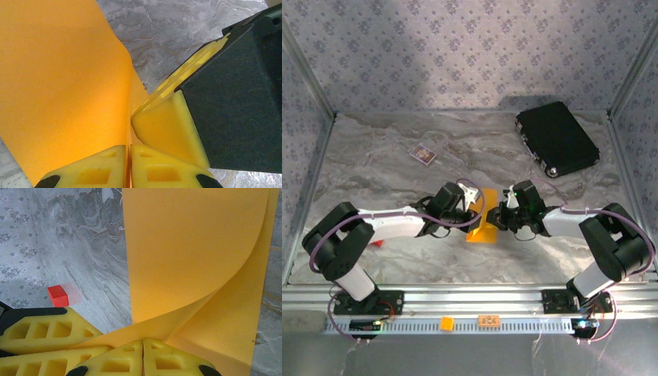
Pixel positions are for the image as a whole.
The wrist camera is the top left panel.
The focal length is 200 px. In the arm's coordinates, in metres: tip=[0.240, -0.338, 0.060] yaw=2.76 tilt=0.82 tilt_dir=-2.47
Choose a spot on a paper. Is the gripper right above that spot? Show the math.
Paper: at (47, 71)
Going straight down, the gripper lands at: (96, 148)
Error right in the image: about -0.036 m
Error up in the image: about 0.048 m
Image right, in the arm's axes = (cos(yaw), sin(yaw)) = (cos(2.76), sin(2.76)) = (-0.928, 0.372)
Image up, in the arm's axes = (-sin(yaw), cos(yaw)) = (-0.372, -0.928)
Move = error right * image right + error up * image up = -0.036 * (-0.928, 0.372) + 0.048 * (-0.372, -0.928) = (0.016, -0.058) m
New position = tip + move = (0.240, -0.338) + (0.016, -0.058) = (0.256, -0.396) m
Distance to move = sqrt(0.016^2 + (-0.058)^2) = 0.060 m
Lined up (within 0.02 m)? 0.060 >= 0.02, so no
